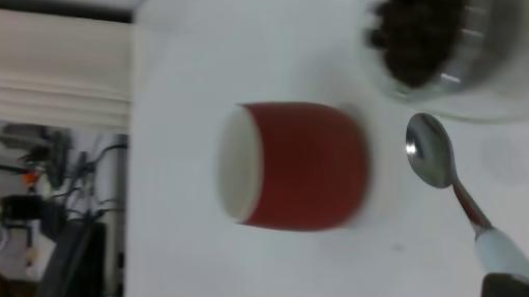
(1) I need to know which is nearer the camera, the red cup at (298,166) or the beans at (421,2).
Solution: beans
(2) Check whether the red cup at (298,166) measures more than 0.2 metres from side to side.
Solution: No.
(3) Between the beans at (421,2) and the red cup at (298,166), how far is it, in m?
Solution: 0.15
